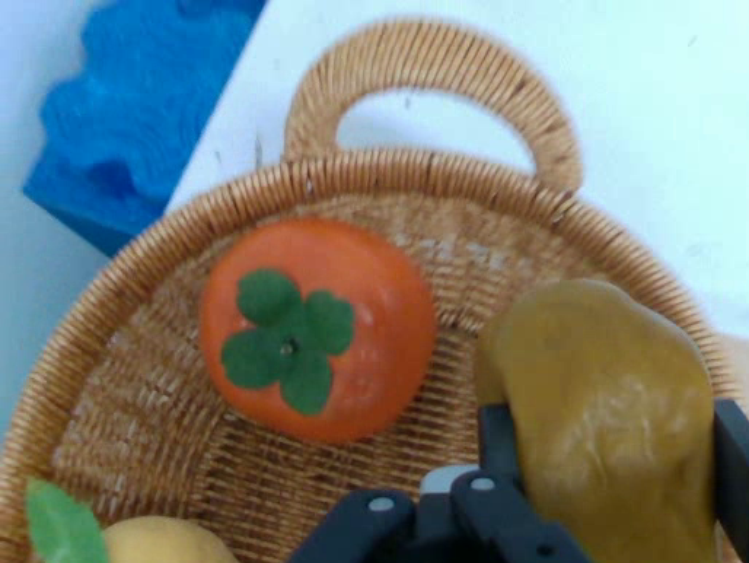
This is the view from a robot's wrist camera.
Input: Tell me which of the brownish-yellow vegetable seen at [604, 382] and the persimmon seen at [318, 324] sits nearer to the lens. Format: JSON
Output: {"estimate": "brownish-yellow vegetable"}
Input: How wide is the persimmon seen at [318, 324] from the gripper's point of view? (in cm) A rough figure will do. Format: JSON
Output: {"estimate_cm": 9}
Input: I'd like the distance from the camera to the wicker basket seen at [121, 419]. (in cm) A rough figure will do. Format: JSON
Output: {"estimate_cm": 36}
